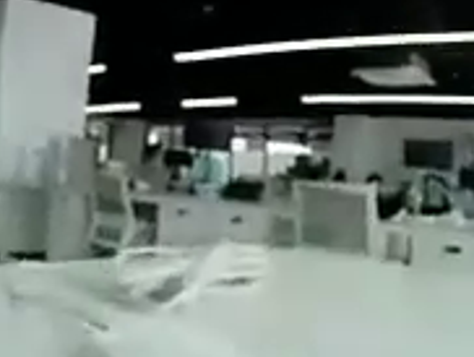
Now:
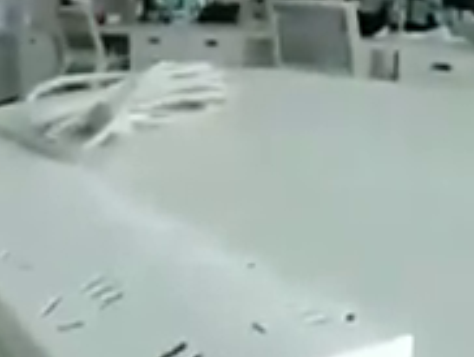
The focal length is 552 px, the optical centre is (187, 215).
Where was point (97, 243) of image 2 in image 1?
out of view
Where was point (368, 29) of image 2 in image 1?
[385, 213]
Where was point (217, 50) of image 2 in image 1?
[242, 227]
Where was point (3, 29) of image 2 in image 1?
[38, 182]
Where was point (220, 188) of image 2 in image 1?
[273, 343]
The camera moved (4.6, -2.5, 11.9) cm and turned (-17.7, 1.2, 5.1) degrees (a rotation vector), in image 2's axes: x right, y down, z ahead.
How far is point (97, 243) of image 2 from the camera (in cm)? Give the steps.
Match in image 1: out of view, so can't triangulate
Depth by eye ~ 19.6 cm
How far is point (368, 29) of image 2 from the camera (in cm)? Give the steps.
Match in image 1: (385, 213)
Lens distortion: too large to triangulate
Depth by eye ~ 273.8 cm
